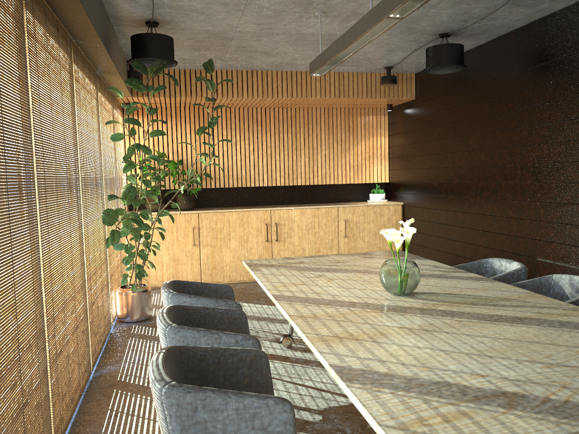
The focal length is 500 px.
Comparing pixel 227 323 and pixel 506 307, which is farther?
pixel 227 323

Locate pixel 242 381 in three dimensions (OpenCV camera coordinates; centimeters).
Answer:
(-26, 92, 278)

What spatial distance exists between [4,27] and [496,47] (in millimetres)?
5683

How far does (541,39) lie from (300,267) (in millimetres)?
3731

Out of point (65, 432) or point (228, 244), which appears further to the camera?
point (228, 244)

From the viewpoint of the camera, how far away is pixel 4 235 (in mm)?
2487

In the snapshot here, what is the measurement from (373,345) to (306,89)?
626 cm

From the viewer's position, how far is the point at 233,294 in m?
4.59

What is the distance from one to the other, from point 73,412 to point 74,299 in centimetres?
86

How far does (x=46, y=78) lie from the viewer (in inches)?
136

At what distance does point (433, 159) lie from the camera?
804 cm

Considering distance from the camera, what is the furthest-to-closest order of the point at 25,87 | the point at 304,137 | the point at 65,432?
the point at 304,137
the point at 65,432
the point at 25,87

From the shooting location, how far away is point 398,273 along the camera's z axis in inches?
138

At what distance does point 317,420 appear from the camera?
371 centimetres

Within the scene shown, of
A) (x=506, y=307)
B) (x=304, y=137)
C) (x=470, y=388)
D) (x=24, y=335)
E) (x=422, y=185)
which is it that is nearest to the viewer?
(x=470, y=388)

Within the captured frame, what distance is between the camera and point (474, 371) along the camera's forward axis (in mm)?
2203

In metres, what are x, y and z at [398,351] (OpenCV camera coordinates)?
(0.54, 0.66, 2.48)

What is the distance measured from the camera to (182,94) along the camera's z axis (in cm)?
771

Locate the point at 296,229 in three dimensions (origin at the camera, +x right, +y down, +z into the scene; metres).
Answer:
(0.11, 0.21, 8.80)

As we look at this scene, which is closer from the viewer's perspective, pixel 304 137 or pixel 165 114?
pixel 165 114

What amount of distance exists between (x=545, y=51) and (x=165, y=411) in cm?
547

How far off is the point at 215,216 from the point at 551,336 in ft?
21.1

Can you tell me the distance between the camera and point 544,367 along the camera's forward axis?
223 cm
